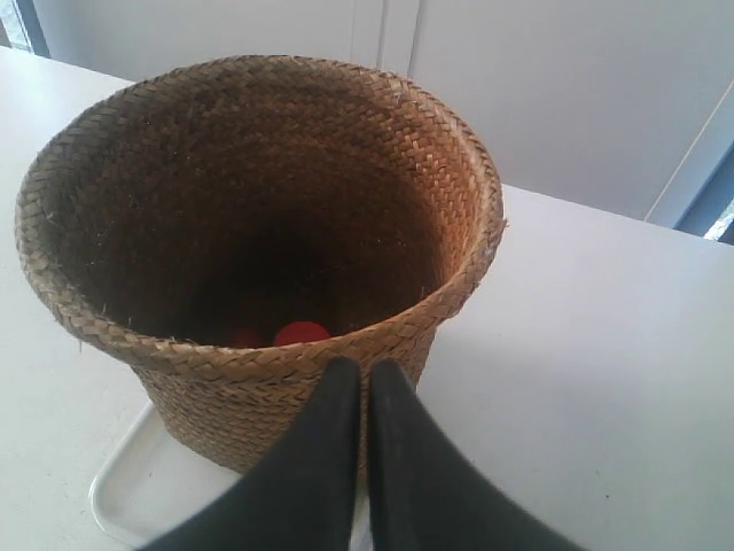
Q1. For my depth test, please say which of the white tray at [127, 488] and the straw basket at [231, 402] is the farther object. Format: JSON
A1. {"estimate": "white tray"}

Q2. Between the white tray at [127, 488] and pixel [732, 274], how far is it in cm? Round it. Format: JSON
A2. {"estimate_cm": 63}

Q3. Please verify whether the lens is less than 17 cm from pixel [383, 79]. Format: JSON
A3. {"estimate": false}

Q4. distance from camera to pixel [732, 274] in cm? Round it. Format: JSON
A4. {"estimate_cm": 63}

